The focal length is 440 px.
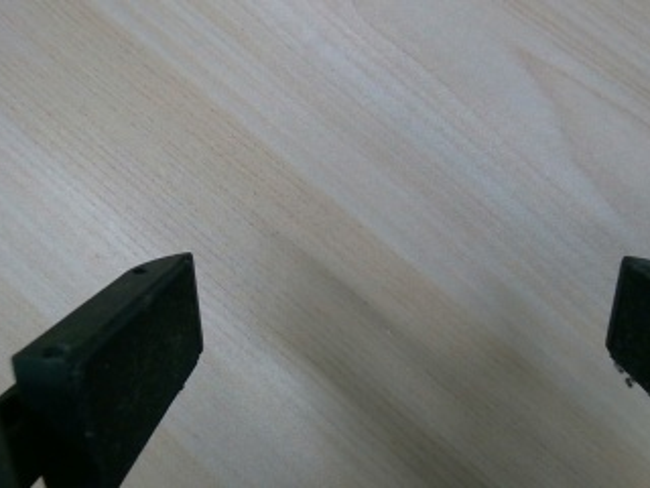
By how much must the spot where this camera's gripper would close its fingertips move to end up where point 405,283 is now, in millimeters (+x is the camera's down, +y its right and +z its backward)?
(5, 4, -14)

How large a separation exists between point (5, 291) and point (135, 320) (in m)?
0.10

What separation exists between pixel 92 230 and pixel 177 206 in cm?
2.7

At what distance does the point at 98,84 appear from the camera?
5.69 inches

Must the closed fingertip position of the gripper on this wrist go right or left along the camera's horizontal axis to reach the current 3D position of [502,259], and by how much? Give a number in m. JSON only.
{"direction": "right", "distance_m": 0.031}

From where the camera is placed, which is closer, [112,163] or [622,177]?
[622,177]

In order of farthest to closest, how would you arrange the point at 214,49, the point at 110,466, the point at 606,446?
1. the point at 214,49
2. the point at 606,446
3. the point at 110,466

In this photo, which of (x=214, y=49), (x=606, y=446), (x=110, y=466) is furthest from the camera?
(x=214, y=49)

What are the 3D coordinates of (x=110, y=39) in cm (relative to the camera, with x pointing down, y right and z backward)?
(-6.5, -6.7, -14.5)

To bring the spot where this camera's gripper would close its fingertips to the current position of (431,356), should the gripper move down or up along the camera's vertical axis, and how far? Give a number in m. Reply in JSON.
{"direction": "down", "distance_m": 0.025}

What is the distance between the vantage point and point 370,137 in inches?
5.13

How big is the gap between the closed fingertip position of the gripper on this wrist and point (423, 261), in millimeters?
17

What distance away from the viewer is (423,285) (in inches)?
4.89

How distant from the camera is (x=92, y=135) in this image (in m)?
0.14

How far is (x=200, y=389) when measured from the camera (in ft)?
0.43

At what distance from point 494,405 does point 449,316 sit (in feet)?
0.09

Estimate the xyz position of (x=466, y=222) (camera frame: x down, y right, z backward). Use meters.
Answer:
(-0.006, 0.041, -0.124)

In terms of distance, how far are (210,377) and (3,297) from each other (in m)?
0.07

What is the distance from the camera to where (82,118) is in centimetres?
14.4

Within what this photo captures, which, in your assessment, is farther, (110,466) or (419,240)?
(419,240)

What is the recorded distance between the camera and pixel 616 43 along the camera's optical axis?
0.12 metres

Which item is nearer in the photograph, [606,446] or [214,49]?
[606,446]

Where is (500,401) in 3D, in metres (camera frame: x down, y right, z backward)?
(0.044, 0.049, -0.118)

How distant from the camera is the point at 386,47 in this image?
0.433 feet

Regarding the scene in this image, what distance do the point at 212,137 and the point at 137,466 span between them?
0.10 m

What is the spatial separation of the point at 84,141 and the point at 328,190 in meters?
0.08

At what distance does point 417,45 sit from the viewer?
13.1cm
